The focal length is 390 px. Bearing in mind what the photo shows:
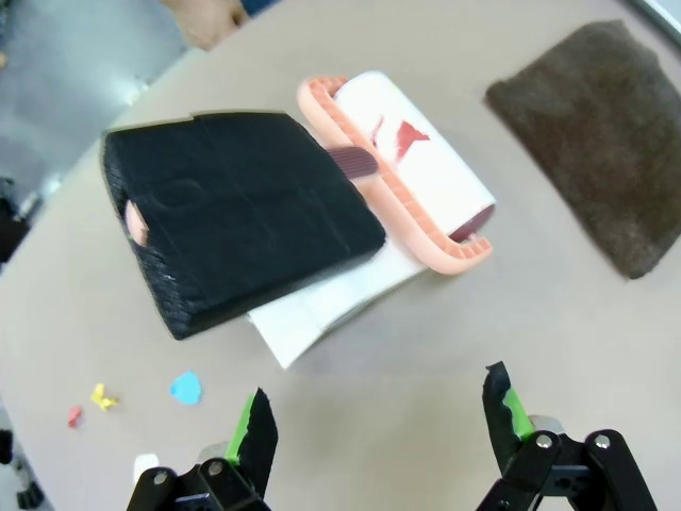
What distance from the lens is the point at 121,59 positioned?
831mm

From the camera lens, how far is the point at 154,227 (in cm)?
10.1

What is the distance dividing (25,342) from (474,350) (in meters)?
0.40

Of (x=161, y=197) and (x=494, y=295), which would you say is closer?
(x=161, y=197)

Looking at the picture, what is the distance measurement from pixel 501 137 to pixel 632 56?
0.15m

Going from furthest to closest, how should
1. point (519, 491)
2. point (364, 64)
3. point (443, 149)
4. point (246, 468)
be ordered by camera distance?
point (364, 64)
point (443, 149)
point (246, 468)
point (519, 491)

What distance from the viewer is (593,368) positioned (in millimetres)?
206

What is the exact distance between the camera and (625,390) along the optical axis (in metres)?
0.20

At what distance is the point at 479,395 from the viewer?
0.711ft

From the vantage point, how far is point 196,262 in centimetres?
10.2

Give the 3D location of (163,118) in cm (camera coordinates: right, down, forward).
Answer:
(-14.8, -11.9, 28.4)

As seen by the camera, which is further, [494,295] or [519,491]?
[494,295]

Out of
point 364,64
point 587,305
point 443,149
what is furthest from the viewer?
point 364,64

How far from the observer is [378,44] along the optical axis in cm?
26.3

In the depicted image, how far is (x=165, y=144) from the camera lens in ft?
0.38

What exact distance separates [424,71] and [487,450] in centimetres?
26.1

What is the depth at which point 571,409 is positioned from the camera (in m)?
0.20

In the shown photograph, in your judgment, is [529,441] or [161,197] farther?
[161,197]

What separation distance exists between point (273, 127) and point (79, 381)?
276 millimetres

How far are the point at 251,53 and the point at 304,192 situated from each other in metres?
0.21

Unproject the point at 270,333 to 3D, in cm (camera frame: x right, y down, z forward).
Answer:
(-4.3, 4.5, 23.2)

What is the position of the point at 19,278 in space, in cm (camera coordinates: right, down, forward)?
(-32.3, 1.7, 29.3)

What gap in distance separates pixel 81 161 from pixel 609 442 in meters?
0.41
